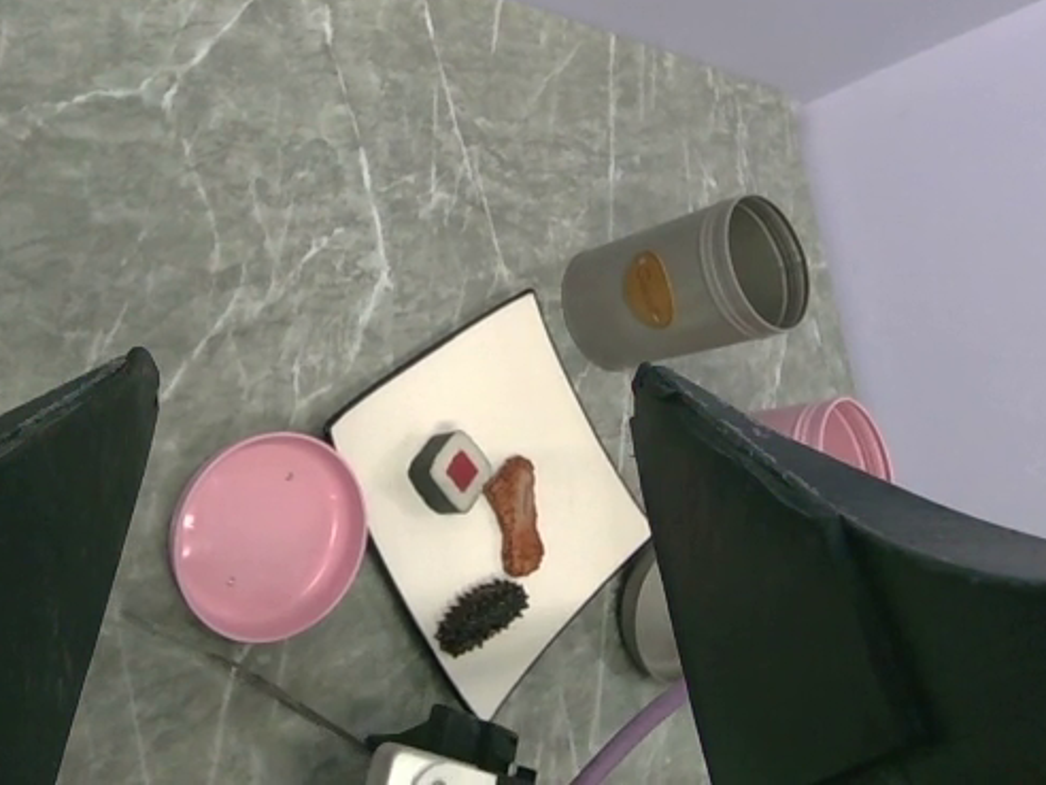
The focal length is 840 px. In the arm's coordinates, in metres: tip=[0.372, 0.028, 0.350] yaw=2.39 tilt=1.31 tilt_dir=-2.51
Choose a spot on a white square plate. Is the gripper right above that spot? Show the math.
White square plate: at (481, 383)
Spot straight below the gripper: (12, 514)
Gap right in the image ≈ 0.287 m
Gap up in the image ≈ 0.110 m
Image right, in the arm's axes = (cos(yaw), sin(yaw)) = (cos(2.39), sin(2.39)) = (-0.731, 0.683)
Image up, in the arm's axes = (-sin(yaw), cos(yaw)) = (-0.683, -0.731)
Move = gap right × image right + gap up × image up = 0.287 × (-0.731, 0.683) + 0.110 × (-0.683, -0.731) = (-0.285, 0.116) m
Goal = tip + move = (0.372, 0.028) + (-0.285, 0.116) = (0.087, 0.144) m
Length of the move = √((-0.285)² + 0.116²) = 0.308 m
Lined up (within 0.02 m)? 0.308 ≥ 0.02, so no
